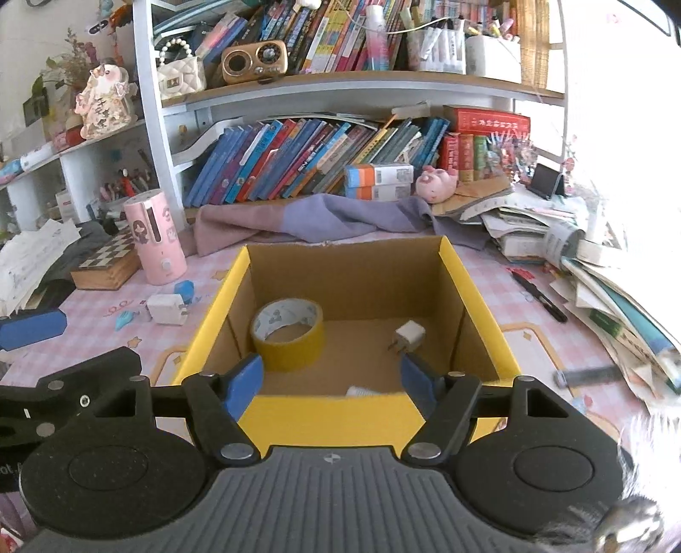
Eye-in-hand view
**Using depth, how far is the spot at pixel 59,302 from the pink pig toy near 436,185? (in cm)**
88.2 centimeters

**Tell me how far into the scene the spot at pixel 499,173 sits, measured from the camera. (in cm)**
63.0 centimeters

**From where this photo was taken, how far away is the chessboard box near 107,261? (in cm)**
54.9 centimeters

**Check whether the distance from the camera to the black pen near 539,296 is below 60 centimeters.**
yep

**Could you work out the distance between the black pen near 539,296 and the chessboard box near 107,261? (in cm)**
81.1 centimeters

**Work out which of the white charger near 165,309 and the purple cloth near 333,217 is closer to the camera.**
the white charger

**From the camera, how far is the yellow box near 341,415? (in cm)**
19.3 centimeters

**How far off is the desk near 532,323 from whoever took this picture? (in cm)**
38.6 centimeters

